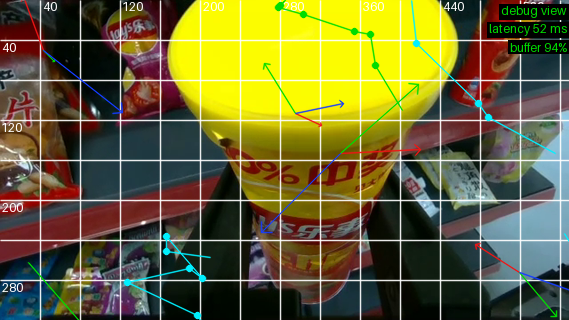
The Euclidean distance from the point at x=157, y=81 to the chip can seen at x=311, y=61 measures 44.4 centimeters.
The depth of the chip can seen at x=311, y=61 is 5.7 centimeters.
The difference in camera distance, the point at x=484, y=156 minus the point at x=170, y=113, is 40.4 centimeters.
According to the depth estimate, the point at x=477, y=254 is 112.2 centimeters from the camera.
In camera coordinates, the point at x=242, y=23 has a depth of 6.4 centimeters.
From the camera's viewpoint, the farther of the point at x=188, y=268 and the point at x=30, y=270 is the point at x=30, y=270.
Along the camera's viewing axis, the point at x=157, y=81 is 43.7 centimeters out.
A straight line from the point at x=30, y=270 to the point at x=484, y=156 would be 129.3 centimeters long.
